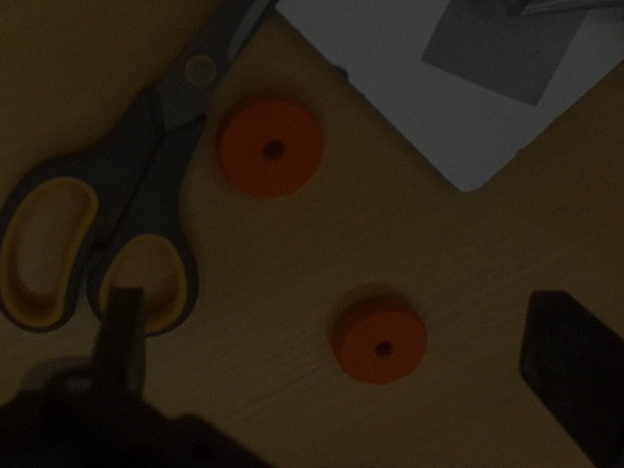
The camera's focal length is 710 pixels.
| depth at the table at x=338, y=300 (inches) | 11.2 |
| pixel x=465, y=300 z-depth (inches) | 11.7 |
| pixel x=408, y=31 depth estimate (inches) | 9.3 |
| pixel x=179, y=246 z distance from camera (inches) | 9.7 |
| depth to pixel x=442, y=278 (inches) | 11.4 |
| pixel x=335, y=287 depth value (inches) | 11.1 |
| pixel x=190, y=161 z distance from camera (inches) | 9.2 |
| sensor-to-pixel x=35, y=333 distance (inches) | 10.3 |
